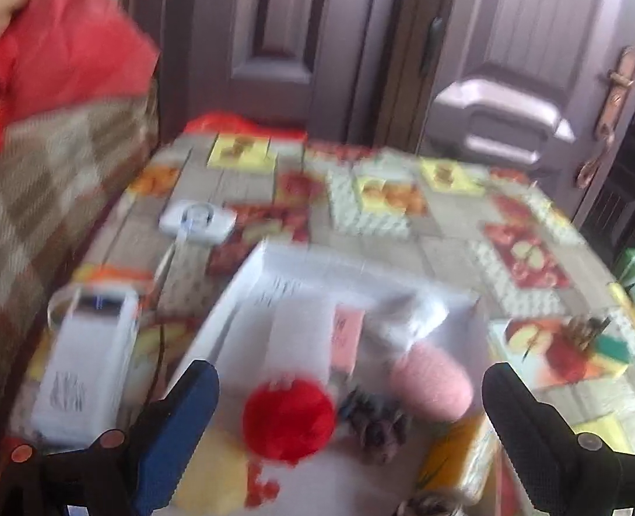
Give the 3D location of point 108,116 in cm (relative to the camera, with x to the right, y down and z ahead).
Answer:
(-35.1, -23.6, 49.1)

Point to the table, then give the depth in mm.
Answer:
[472, 249], 503 mm

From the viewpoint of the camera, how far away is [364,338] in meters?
0.34

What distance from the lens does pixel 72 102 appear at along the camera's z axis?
42.5cm

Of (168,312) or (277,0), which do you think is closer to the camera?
(168,312)

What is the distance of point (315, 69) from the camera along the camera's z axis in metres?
0.83

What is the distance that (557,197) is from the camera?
3.402 feet

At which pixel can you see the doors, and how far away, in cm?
(510, 10), 68.2 cm

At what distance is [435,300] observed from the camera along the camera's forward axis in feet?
1.18

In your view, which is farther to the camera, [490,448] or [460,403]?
[460,403]

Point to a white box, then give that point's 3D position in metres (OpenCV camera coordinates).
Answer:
(84, 366), at (-0.191, 0.084, 0.237)

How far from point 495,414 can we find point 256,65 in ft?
3.07

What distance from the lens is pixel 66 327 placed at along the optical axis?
258 mm

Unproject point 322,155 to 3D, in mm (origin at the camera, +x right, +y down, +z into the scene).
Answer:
(8, -194, 660)

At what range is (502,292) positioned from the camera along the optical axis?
43.5 centimetres

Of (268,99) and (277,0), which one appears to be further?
(268,99)

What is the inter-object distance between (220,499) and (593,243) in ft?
7.28

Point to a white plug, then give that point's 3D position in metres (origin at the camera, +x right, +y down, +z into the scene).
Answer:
(197,223), at (-0.152, -0.044, 0.438)

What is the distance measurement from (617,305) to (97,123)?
0.89 meters

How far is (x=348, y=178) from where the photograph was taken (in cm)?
60.5

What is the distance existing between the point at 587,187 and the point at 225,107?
1.20m
